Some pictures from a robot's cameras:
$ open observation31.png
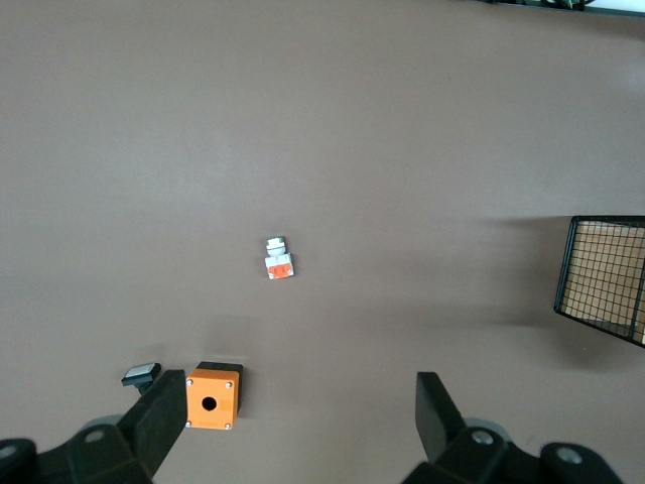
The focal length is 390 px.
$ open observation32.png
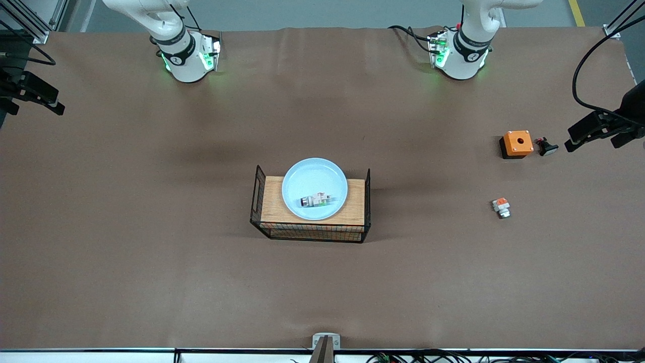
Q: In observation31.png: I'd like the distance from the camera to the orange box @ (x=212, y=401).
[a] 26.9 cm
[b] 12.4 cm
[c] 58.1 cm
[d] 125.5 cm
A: c
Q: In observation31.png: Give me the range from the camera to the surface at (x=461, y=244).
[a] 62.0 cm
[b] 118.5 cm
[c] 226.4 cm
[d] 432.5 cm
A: a
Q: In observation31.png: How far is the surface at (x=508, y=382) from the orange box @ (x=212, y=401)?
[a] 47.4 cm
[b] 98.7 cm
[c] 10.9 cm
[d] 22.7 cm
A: a
